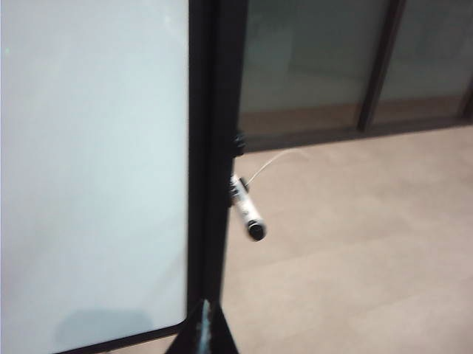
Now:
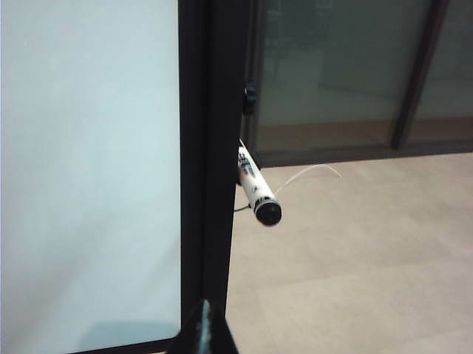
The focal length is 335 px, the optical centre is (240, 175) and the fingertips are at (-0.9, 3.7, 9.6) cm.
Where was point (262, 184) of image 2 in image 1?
[250, 209]
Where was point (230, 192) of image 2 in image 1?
[225, 215]
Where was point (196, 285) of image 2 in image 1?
[197, 285]
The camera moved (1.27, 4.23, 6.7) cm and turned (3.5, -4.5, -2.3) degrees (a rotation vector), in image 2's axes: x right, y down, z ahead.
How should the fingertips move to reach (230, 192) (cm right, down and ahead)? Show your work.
Same point in image 1: (225, 215)
Lens distortion: small
Without the rotation = (225, 215) rotated by (-3.5, 4.5, 2.3) degrees = (249, 236)
Shift in y = 236 - 192 = 44 px
Pixels from centre = 236 - 175 = 61 px
Depth = (focal length * move down - pixels from centre * move ahead) / shift = (335 * 4.23 - 61 * 6.7) / 44 = (1417.05 - 408.7) / 44 = 1008.35 / 44 = 22.9 cm
Right of the camera = (x - centre x) * depth / focal length = (230 - 240) * 22.9 / 335 = -0.7 cm
Down from the camera = (y - centre y) * depth / focal length = (192 - 175) * 22.9 / 335 = 1.2 cm
Offset = (right, down, depth) - fingertips = (-0.7, 1.2, 22.9) - (-0.9, 3.7, 9.6) = (0.2, -2.5, 13.3) cm
Between the fingers? no
